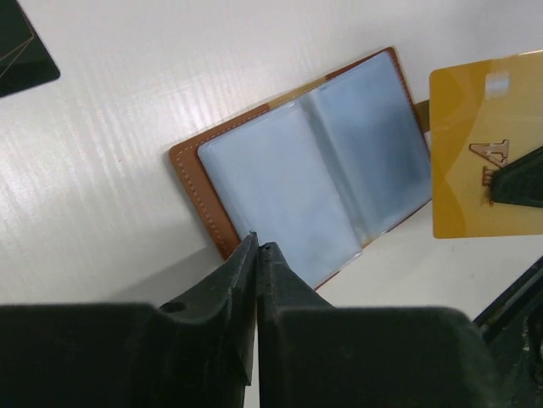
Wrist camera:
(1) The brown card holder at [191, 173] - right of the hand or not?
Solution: nope
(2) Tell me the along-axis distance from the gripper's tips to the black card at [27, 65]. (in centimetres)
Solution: 4.2 cm forward.
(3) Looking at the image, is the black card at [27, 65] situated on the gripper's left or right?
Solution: From what I can see, left.
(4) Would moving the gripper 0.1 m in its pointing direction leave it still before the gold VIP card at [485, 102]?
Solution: nope
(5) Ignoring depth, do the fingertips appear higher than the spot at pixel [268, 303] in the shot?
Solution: Yep.
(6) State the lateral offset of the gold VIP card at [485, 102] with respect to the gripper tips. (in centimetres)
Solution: Just about 10.0 cm right.
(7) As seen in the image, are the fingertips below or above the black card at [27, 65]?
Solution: In the image, the fingertips are below the black card at [27, 65].
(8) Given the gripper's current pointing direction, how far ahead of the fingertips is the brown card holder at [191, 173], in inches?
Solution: 1.2 in more.
